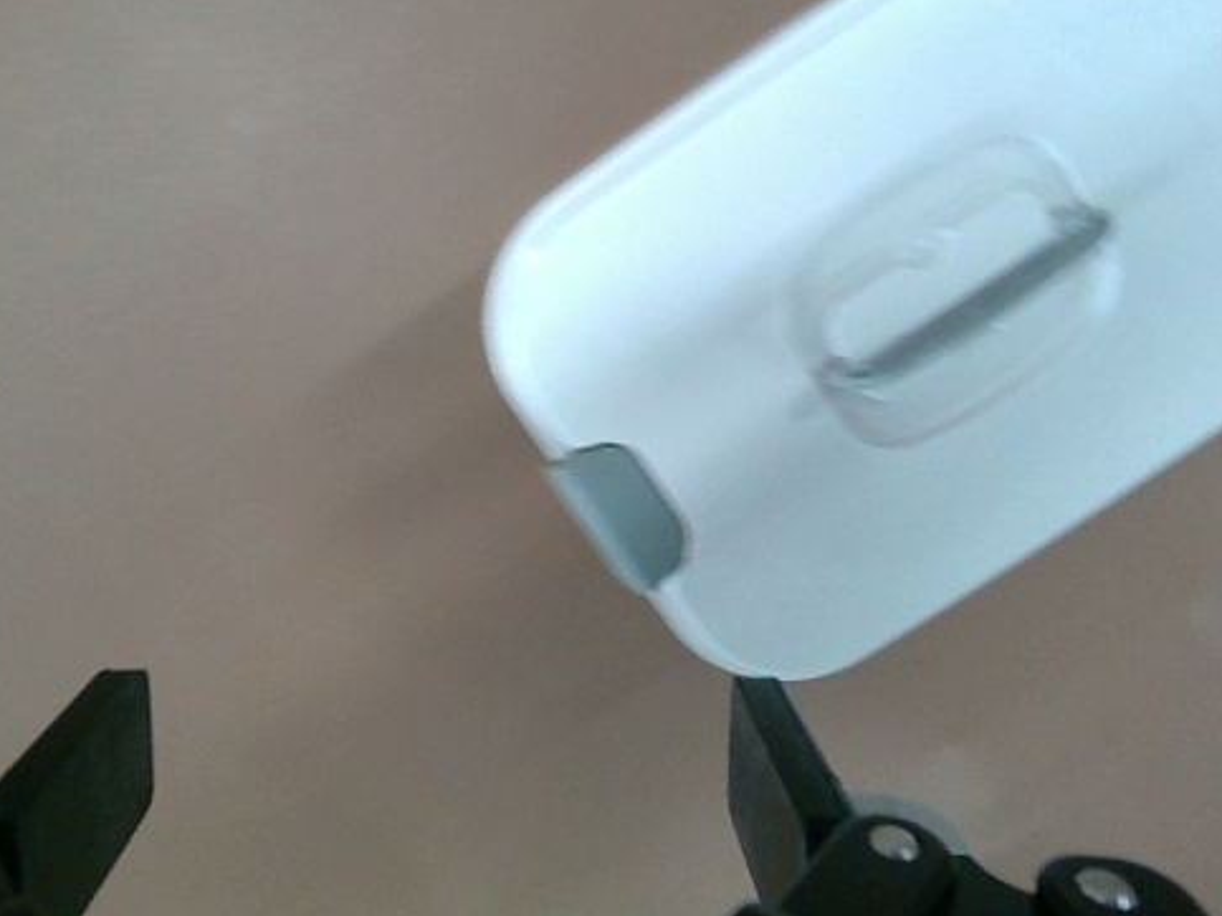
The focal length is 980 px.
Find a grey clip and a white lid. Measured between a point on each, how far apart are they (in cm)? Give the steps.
Grey clip: pixel (618, 507), depth ≈ 38.6 cm
White lid: pixel (939, 272), depth ≈ 38.3 cm
Difference across the image ≈ 15.6 cm
Depth difference = 38.6 − 38.3 = 0.3 cm
Straight-line distance = √(difference across the image² + depth difference²) = √(15.6² + 0.3²) = 15.6 cm
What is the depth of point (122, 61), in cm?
47.1
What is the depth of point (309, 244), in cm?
49.6
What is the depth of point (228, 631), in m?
0.538
